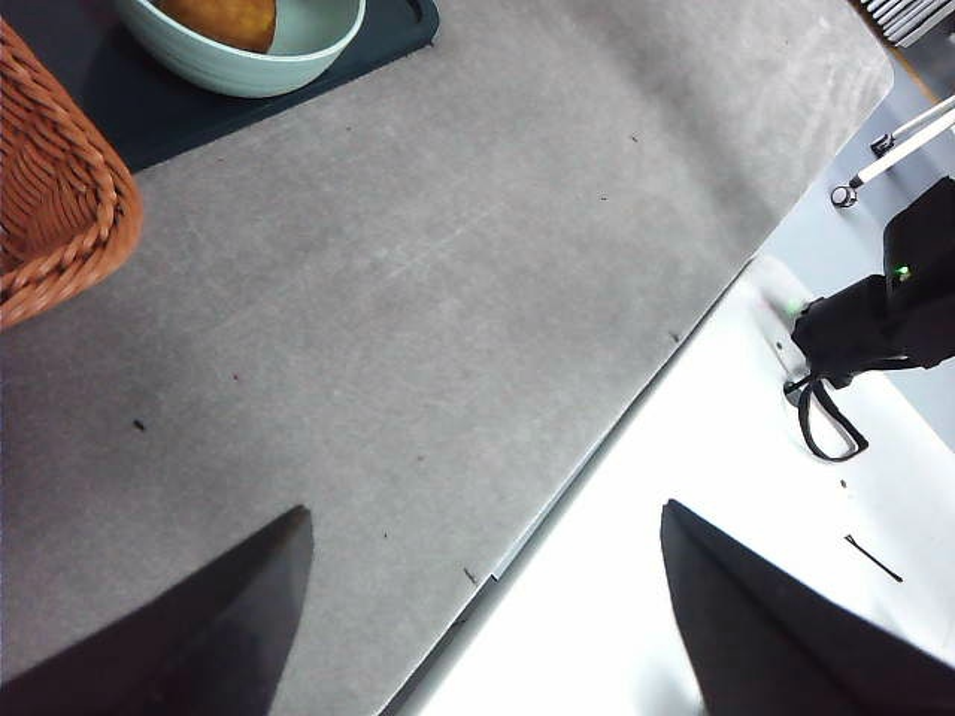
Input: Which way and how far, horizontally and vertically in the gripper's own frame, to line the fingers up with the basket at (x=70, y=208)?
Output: 15.1 centimeters left / 3.6 centimeters up
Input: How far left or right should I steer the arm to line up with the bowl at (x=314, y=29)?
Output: 9.4 centimeters left
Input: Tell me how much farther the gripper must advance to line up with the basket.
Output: approximately 14.4 centimeters
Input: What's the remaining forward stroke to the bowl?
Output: approximately 29.4 centimeters
